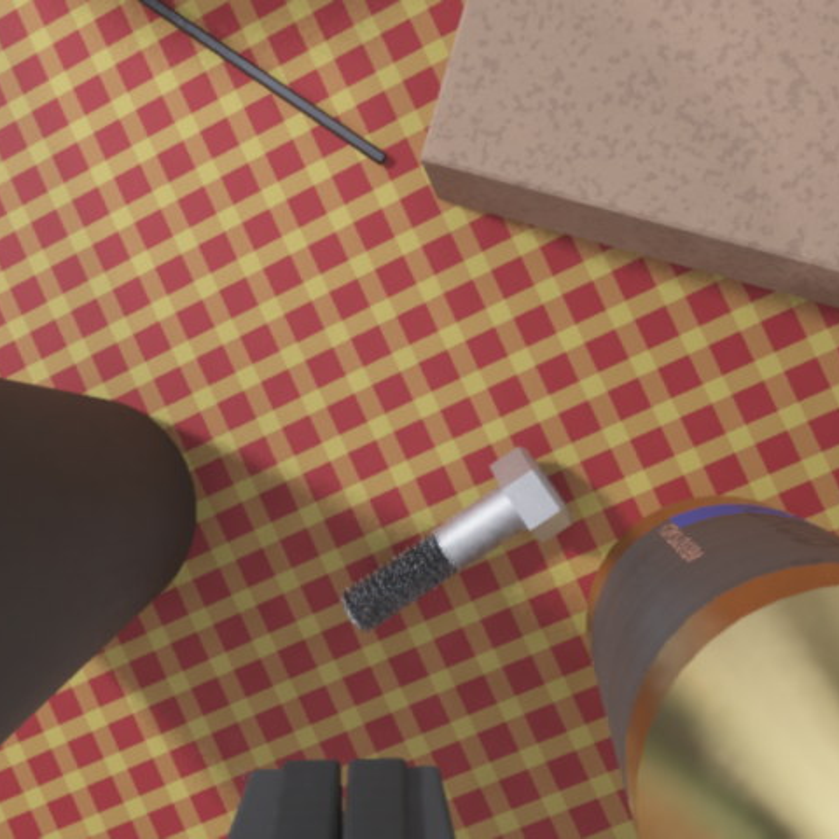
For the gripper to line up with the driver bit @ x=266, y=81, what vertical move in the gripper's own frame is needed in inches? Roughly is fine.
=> Up: 4 in.
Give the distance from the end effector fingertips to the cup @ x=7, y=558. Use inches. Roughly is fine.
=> Approx. 2 in.
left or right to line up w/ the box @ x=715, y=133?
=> Right.
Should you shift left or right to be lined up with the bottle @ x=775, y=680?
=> Right.
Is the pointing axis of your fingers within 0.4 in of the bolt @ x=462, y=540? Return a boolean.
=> False
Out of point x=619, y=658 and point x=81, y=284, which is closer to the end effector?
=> Point x=619, y=658.
